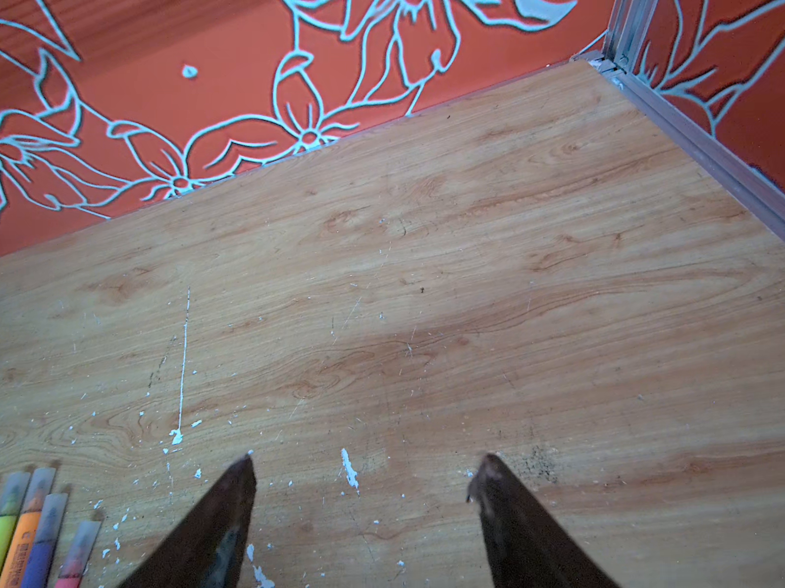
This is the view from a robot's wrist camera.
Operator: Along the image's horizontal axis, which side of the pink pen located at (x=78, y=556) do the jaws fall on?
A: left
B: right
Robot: B
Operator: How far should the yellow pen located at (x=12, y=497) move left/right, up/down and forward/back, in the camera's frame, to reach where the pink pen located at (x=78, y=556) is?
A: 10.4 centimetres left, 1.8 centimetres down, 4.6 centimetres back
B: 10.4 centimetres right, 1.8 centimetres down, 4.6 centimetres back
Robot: B
